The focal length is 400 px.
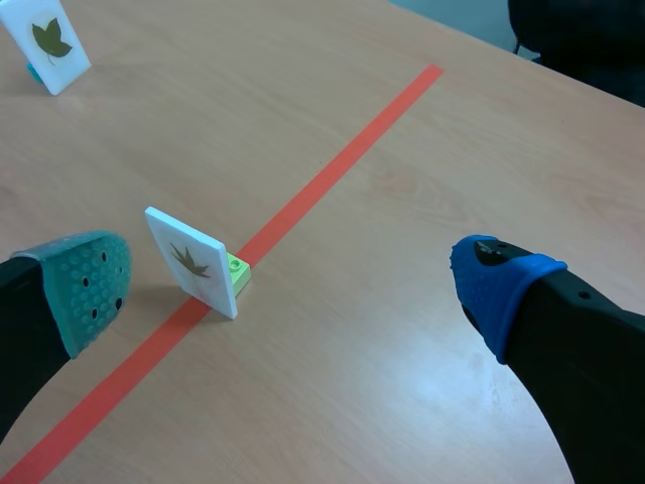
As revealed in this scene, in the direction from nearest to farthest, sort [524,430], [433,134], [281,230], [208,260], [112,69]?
1. [208,260]
2. [524,430]
3. [281,230]
4. [433,134]
5. [112,69]

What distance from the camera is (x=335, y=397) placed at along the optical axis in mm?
274

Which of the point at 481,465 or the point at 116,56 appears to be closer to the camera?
the point at 481,465

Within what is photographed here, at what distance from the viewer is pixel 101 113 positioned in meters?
0.413

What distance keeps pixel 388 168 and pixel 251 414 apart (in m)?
0.254

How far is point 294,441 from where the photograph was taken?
0.845ft

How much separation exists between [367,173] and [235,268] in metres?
0.165

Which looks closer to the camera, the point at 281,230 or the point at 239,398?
the point at 239,398

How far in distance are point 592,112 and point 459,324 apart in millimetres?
335

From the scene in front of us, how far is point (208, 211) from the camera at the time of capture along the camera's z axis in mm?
354

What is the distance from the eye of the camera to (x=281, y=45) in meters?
0.498

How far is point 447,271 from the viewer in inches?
13.13

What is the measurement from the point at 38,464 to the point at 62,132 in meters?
0.306

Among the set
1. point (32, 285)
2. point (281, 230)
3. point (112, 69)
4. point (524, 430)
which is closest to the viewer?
point (32, 285)

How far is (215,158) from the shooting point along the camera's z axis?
0.388 metres

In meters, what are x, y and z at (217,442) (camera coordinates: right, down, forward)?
(-0.073, 0.132, 0.255)

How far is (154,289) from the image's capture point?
31.0 cm

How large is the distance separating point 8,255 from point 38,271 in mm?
316

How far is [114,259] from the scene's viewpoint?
101 millimetres

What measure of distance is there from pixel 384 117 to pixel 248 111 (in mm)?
149

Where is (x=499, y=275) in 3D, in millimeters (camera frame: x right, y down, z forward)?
(40, 8, 93)

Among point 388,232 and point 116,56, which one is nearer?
point 388,232

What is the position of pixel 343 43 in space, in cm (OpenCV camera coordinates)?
(1.9, -25.5, 50.8)
